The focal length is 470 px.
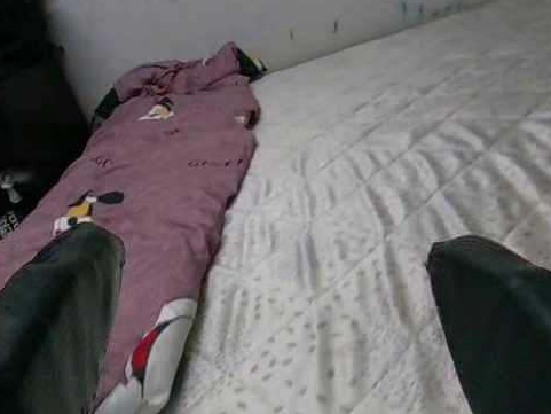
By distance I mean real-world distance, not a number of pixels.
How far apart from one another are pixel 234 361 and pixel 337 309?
9.3cm

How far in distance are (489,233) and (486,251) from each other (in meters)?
0.35

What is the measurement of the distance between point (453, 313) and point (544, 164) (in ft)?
1.50

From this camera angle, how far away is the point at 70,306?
68 mm

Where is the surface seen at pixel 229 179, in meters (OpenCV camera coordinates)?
(-0.067, -0.040, 0.677)

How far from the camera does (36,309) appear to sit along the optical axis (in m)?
0.06

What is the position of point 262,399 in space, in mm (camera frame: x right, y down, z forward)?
(-9, 133, 314)

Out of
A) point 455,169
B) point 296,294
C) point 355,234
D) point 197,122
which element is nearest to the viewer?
point 296,294

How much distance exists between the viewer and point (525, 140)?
544 mm

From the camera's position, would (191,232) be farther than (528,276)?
Yes

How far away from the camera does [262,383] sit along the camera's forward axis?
32.7 cm

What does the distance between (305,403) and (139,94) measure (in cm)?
116.2

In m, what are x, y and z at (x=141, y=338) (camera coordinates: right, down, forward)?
(-0.108, 0.107, 0.365)

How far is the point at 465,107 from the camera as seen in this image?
679mm

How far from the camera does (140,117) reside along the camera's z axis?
110.1 centimetres

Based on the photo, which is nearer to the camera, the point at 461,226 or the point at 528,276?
the point at 528,276

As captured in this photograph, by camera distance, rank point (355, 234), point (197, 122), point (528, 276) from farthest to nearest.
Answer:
point (197, 122) → point (355, 234) → point (528, 276)

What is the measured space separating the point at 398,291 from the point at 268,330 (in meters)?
0.11

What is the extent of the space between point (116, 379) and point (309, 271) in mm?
196

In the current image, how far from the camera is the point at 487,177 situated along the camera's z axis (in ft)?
1.63

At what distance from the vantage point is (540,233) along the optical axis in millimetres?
394

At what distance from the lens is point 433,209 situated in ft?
1.54
